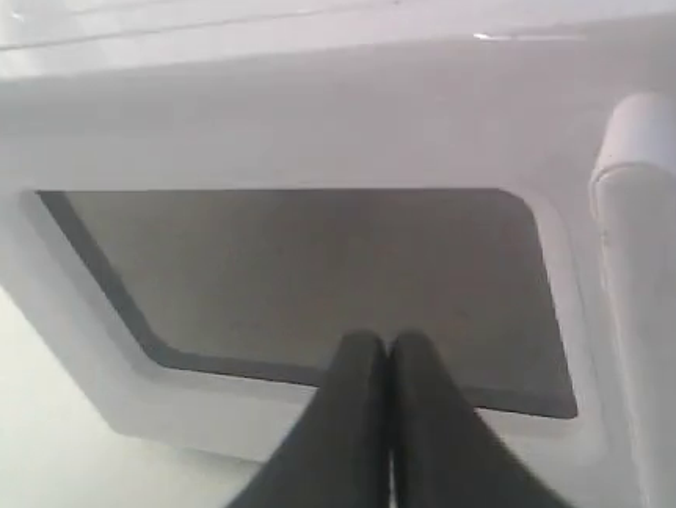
How much larger is the depth of pixel (x=267, y=386) than that of the handle seen at (x=656, y=315), in m? Leave out the unit.
0.192
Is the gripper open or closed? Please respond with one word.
Closed
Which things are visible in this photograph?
A white appliance with a dark window and a white vertical handle is visible, along with two dark gripper fingers and a pale surface.
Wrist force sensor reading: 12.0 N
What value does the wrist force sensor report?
12.0 N
What's the camera's distance to pixel (x=618, y=220), in m? Leave out the unit.
0.184
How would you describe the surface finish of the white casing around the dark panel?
The white casing is smooth and plain, with a slight gloss near the top.
